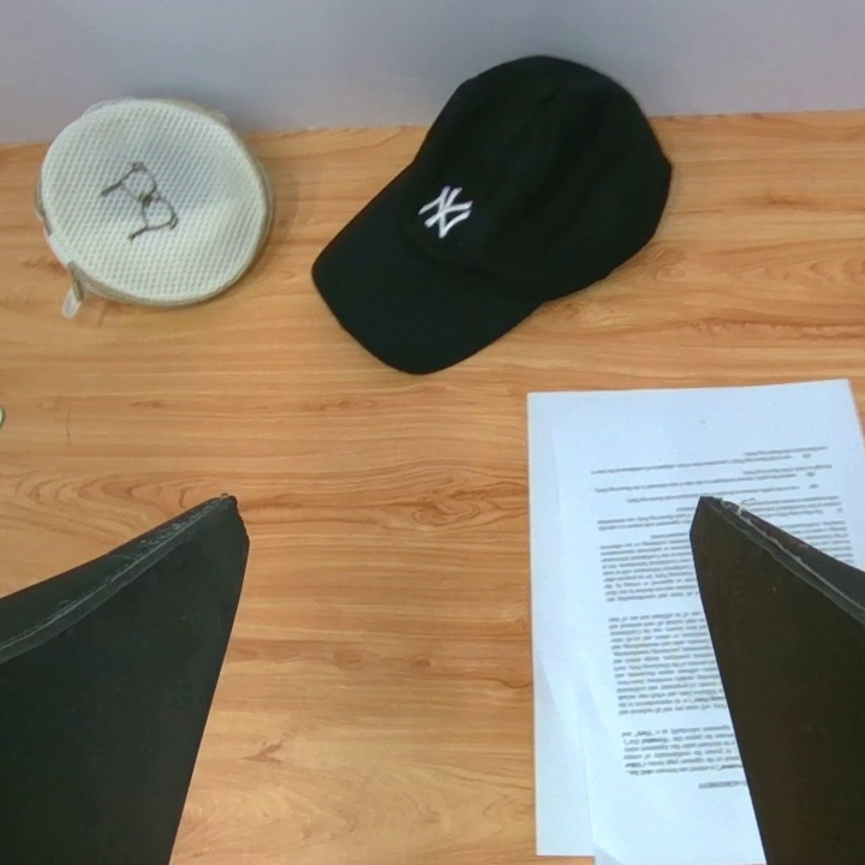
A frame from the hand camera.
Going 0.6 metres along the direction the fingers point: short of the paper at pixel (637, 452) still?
No

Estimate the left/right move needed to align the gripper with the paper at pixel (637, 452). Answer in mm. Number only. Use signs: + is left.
-117

